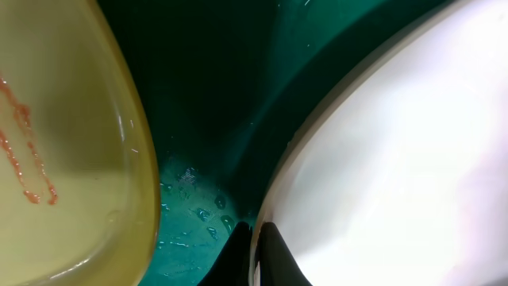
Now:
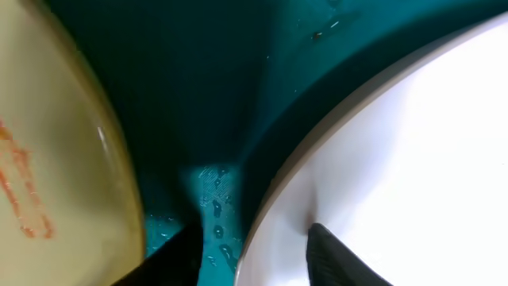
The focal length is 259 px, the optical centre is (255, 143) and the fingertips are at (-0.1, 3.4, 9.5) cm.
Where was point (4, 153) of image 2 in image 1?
[4, 108]
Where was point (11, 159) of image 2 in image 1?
[11, 114]
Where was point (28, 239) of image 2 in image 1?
[32, 204]
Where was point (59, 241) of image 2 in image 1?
[64, 209]
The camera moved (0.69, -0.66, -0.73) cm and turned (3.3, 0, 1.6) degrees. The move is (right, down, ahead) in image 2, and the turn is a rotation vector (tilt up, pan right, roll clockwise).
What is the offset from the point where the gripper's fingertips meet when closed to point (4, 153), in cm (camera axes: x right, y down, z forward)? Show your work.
In image 1: (4, 108)
Lens distortion: small
With the camera's turn undone = (4, 108) rotated by (-3.3, 0, -1.6) degrees = (5, 130)
Disparity in y = 130 − 153 = -23 px
Pixels from centre = 130 − 143 = -13 px
Depth = (focal length × move down − pixels from centre × move ahead) / disparity = (259 × (-0.66) − (-13) × (-0.73)) / (-23) = (-170.94 − 9.49) / (-23) = -180.43 / (-23) = 7.8 cm
Right of the camera = (x − centre x) × depth / focal length = (4 − 255) × 7.8 / 259 = -7.6 cm
Down from the camera = (y − centre y) × depth / focal length = (153 − 143) × 7.8 / 259 = 0.3 cm
Offset = (right, down, depth) − fingertips = (-7.6, 0.3, 7.8) − (-0.1, 3.4, 9.5) = (-7.5, -3.1, -1.7) cm
Would the fingertips close on that exact spot? no
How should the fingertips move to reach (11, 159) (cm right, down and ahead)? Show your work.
In image 1: (11, 114)
Lens distortion: small
With the camera's turn undone = (11, 114) rotated by (-3.3, 0, -1.6) degrees = (11, 136)
Disparity in y = 136 − 159 = -23 px
Pixels from centre = 136 − 143 = -7 px
Depth = (focal length × move down − pixels from centre × move ahead) / disparity = (259 × (-0.66) − (-7) × (-0.73)) / (-23) = (-170.94 − 5.11) / (-23) = -176.05 / (-23) = 7.7 cm
Right of the camera = (x − centre x) × depth / focal length = (11 − 255) × 7.7 / 259 = -7.3 cm
Down from the camera = (y − centre y) × depth / focal length = (159 − 143) × 7.7 / 259 = 0.5 cm
Offset = (right, down, depth) − fingertips = (-7.3, 0.5, 7.7) − (-0.1, 3.4, 9.5) = (-7.2, -2.9, -1.8) cm
Would the fingertips close on that exact spot? no
